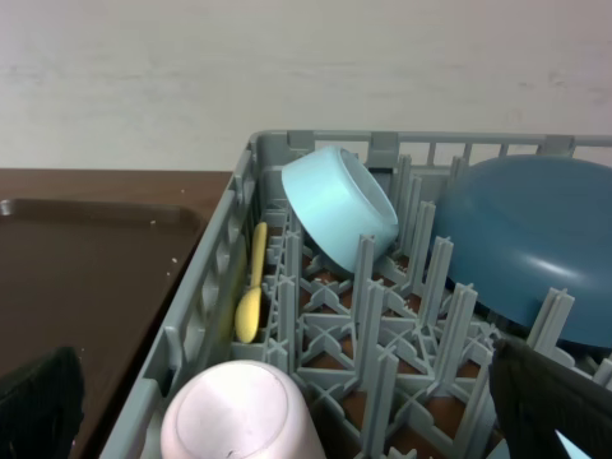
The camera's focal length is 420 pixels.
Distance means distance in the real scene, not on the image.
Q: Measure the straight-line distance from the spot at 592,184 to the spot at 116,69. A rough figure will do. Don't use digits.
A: fifty-six centimetres
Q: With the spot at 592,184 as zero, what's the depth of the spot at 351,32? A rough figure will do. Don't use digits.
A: eighteen centimetres
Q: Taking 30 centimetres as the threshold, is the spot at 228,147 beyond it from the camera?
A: yes
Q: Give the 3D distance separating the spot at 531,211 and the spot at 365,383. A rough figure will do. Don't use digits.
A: eighteen centimetres
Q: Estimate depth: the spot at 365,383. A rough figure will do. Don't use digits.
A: twenty-eight centimetres
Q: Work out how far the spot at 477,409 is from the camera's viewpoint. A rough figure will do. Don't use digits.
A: twenty-two centimetres
